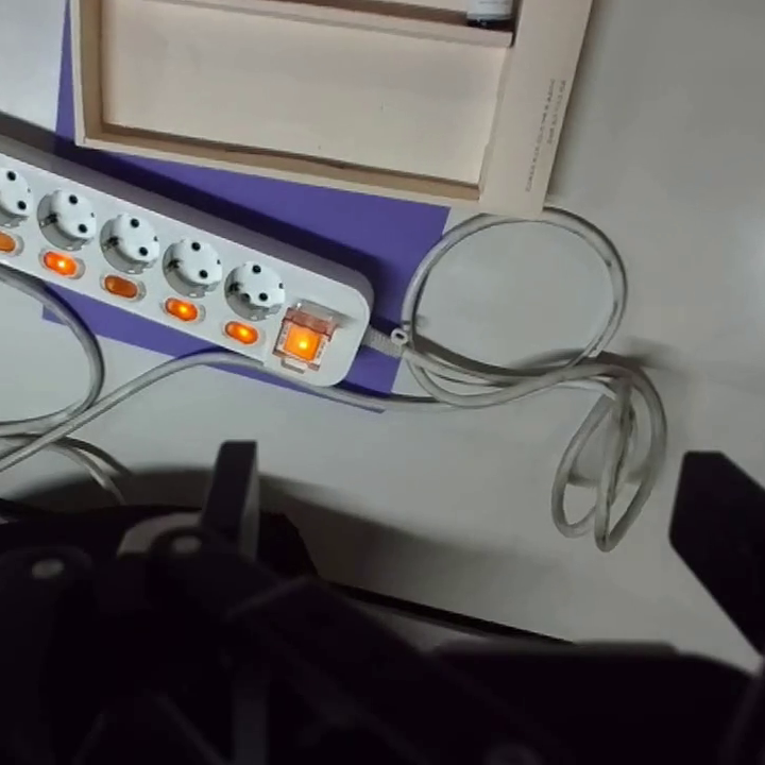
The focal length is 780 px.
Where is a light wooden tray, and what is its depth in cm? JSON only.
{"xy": [346, 94], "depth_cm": 47.0}
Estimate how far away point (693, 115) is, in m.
0.45
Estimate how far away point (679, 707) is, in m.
0.09
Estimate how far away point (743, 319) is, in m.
0.50
